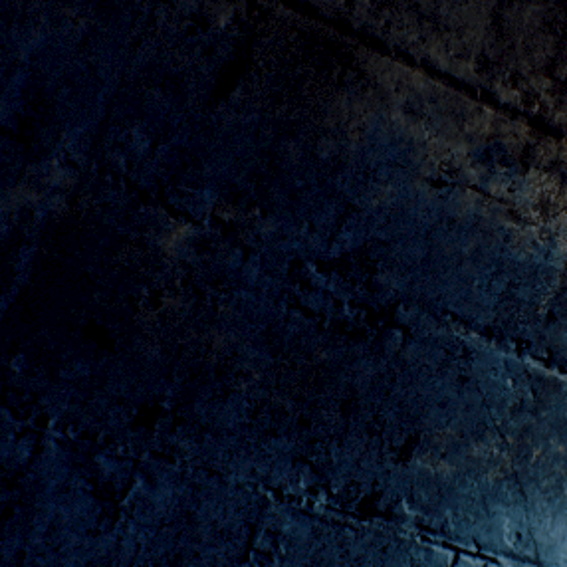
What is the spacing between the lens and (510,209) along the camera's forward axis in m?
0.95

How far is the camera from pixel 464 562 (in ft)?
3.21

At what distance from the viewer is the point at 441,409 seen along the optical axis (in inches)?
38.0

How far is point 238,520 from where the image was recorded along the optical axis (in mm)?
967

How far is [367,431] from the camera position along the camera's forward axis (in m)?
0.97

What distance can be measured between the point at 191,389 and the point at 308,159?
0.37 meters

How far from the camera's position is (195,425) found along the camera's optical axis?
3.14ft

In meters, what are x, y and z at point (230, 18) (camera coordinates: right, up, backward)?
(-0.06, 0.37, -0.93)

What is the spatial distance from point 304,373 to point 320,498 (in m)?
0.19

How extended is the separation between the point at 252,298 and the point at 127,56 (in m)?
0.37

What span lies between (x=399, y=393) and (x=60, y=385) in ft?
1.56

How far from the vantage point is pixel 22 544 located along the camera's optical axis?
96 cm

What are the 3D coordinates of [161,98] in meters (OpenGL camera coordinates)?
(-0.16, 0.25, -0.94)

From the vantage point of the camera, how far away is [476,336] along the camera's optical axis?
963 mm

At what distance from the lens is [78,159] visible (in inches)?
36.9

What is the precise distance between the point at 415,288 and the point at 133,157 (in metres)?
0.44

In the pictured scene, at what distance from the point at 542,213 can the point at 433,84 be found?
0.26 meters

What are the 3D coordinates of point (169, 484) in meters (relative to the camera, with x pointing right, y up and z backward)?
(-0.15, -0.29, -0.96)
